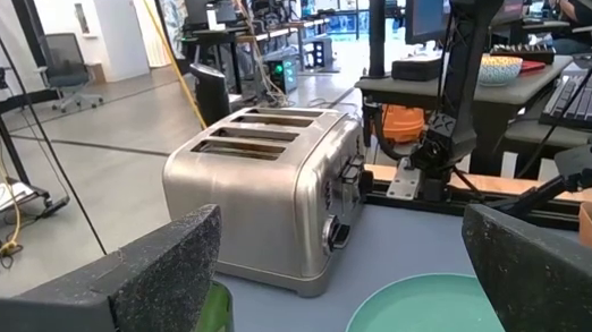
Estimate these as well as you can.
Compare the depth of the spot at (129, 331) and the spot at (363, 286); which is closer to the camera? Reply in plain English.
=> Between the spot at (129, 331) and the spot at (363, 286), the one more in the foreground is the spot at (129, 331).
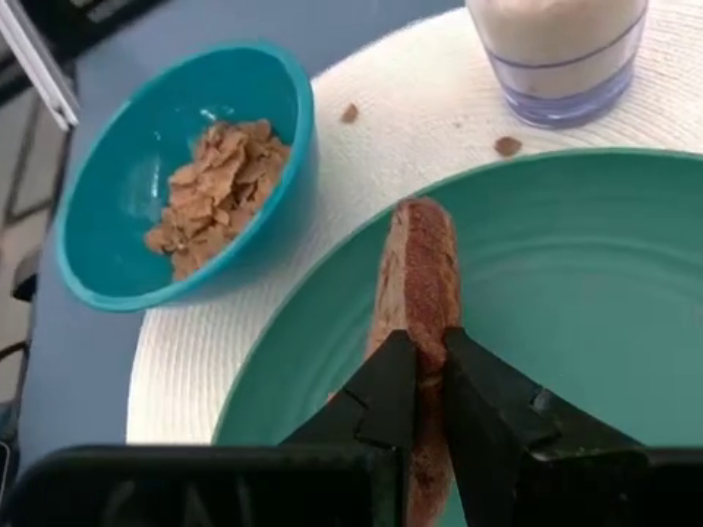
Compare the depth of the spot at (658, 69) and the spot at (667, 425); which is closer to the camera? Reply in plain English.
=> Between the spot at (658, 69) and the spot at (667, 425), the one more in the foreground is the spot at (667, 425).
